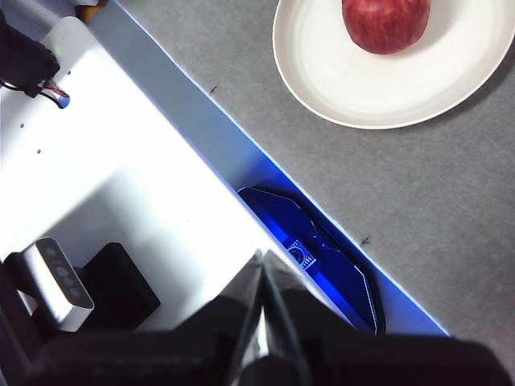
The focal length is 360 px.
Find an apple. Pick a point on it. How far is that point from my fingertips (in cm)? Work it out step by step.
Where the fingertips would meet: at (263, 261), depth ≈ 13.4 cm
Apple: at (386, 23), depth ≈ 27.7 cm
Forward = object depth - fingertip depth = 27.7 - 13.4 = 14.3 cm
Right of the fingertips ≈ 9.3 cm
Down from the fingertips ≈ -15.4 cm
Straight-line distance = sqrt(forward^2 + right^2 + down^2) = sqrt(14.3^2 + 9.3^2 + (-15.4)^2) = 23.0 cm
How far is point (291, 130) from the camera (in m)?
0.349
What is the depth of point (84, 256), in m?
0.387
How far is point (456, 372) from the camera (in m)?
0.054
